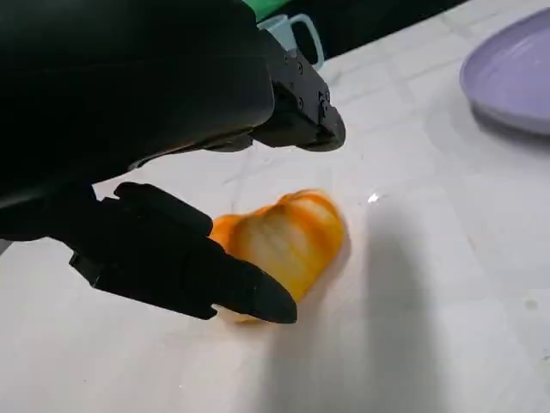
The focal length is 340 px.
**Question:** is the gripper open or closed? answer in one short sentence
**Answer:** the gripper is open.

**Question:** In this photo, does the empty purple plate located at (515, 73) lie less than 5.5 inches from the point the shot was taken from? Write 1 for yes and 0 for no.
**Answer:** 0

**Question:** Camera-to-surface at (88, 326) range in inches? No need to be exact.
**Answer:** 11

**Question:** Which lies at a shorter distance from the camera: the surface at (69, 330) or the surface at (334, 96)?
**Answer:** surface at (69, 330)

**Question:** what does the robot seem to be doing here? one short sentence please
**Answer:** it seems to be reaching down to pick up the orange and yellow item on the table.

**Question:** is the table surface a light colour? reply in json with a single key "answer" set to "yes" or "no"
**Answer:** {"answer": "yes"}

